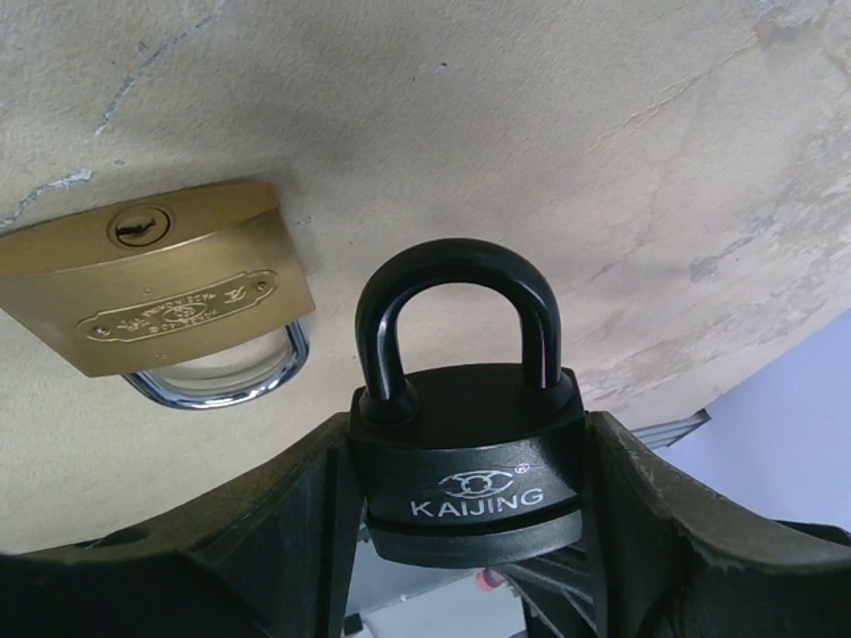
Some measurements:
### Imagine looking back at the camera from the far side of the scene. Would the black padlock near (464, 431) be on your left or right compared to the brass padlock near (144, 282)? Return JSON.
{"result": "left"}

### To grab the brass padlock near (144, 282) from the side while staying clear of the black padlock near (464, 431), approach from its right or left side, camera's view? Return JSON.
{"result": "left"}

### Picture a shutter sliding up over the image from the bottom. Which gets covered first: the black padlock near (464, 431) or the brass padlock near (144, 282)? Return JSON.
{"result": "the black padlock"}

